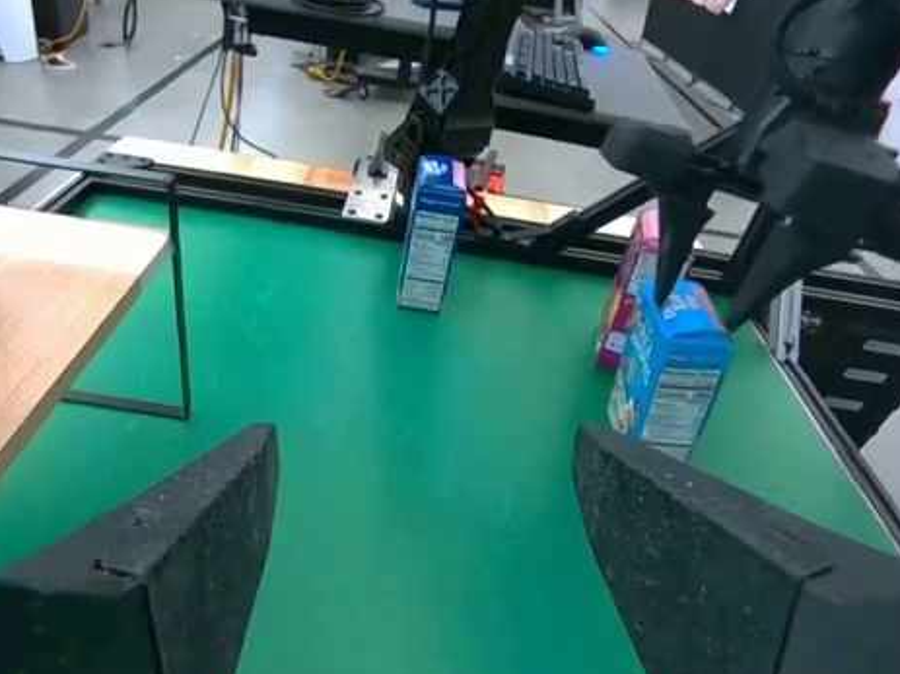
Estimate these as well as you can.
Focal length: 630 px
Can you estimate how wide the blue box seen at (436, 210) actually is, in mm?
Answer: Close to 42 millimeters.
